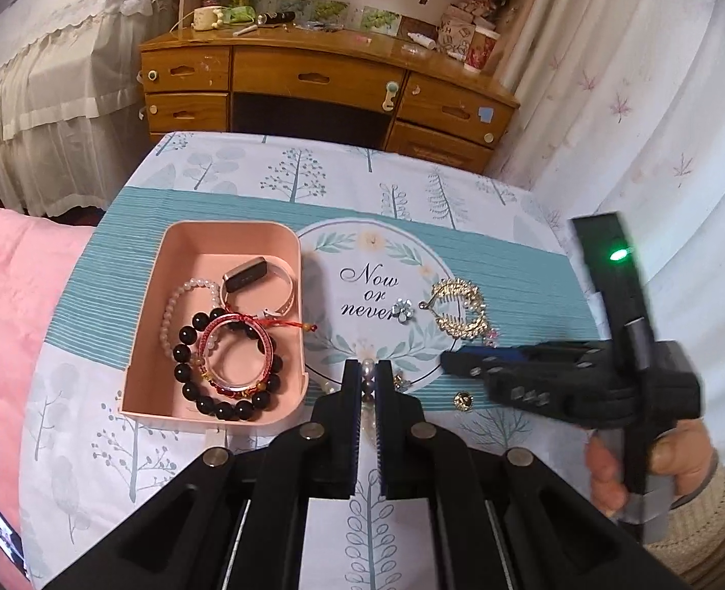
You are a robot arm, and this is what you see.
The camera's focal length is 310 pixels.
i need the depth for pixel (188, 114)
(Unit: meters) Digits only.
0.770
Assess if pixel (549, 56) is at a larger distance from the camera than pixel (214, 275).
yep
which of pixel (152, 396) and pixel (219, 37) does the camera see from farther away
pixel (219, 37)
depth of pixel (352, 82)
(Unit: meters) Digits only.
0.718
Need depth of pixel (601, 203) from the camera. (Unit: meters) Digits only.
0.463
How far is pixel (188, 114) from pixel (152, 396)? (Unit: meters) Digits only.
0.956
